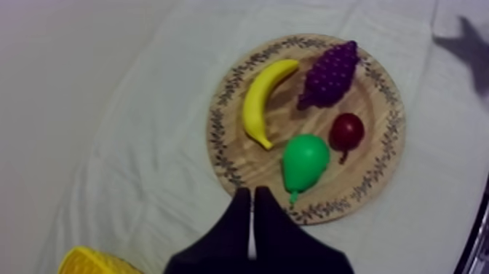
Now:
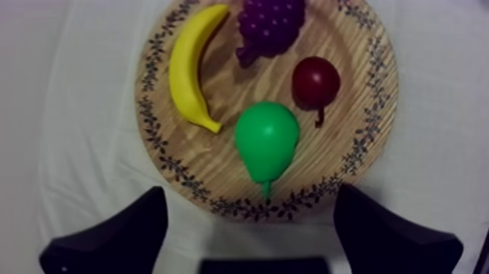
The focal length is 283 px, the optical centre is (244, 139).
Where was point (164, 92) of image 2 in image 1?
[235, 110]
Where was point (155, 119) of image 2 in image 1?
[222, 127]
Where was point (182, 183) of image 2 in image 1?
[229, 179]
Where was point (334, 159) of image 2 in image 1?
[346, 187]
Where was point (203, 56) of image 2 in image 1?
[272, 93]
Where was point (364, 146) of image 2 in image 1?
[370, 183]
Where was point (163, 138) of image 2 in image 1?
[224, 143]
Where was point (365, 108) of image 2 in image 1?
[377, 158]
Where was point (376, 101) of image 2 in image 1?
[385, 155]
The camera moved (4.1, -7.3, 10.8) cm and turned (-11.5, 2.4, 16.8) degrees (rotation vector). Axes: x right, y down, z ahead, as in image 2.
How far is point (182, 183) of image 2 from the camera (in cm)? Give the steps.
Same point in image 1: (229, 179)
Lens distortion: small
Corrected for the turn = (229, 179) rotated by (11.5, -2.4, -16.8) degrees = (221, 127)
Shift in y = 127 − 183 = -56 px
Pixels from centre = 127 − 139 = -12 px
Depth = (focal length × move down − pixels from centre × move ahead) / shift = (283 × (-7.3) − (-12) × 10.8) / (-56) = (-2065.9 − (-129.6)) / (-56) = -1936.3 / (-56) = 34.6 cm
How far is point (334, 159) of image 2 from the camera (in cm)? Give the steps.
Same point in image 1: (346, 187)
Lens distortion: too large to triangulate
Estimated depth ≈ 29.5 cm
